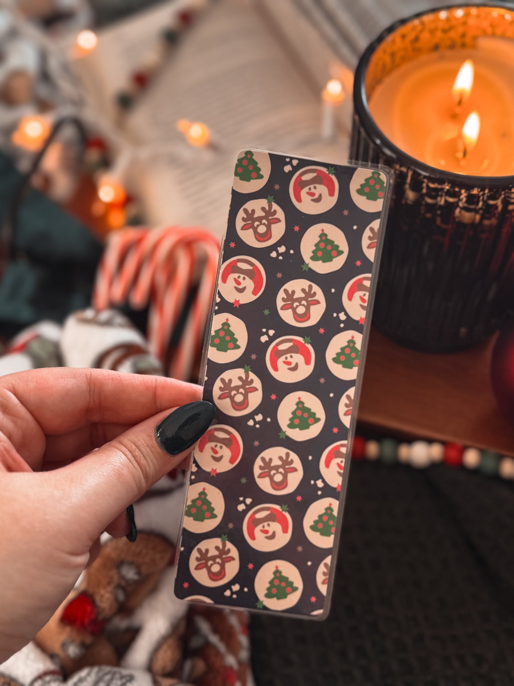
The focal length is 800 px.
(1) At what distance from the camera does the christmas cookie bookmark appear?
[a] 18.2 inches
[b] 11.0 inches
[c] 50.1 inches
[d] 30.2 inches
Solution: [b] 11.0 inches
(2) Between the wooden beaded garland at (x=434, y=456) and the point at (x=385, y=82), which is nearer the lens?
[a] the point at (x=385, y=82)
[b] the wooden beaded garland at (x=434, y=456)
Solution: [a] the point at (x=385, y=82)
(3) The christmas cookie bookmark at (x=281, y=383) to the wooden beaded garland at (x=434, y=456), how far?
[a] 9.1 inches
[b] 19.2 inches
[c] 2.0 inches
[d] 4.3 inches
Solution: [d] 4.3 inches
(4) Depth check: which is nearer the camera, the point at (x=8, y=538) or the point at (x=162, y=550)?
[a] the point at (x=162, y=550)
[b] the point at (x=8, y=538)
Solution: [b] the point at (x=8, y=538)
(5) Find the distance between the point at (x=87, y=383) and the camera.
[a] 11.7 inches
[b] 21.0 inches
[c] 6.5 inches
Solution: [a] 11.7 inches
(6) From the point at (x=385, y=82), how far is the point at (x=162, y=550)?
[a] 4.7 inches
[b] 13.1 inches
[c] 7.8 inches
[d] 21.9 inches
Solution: [c] 7.8 inches
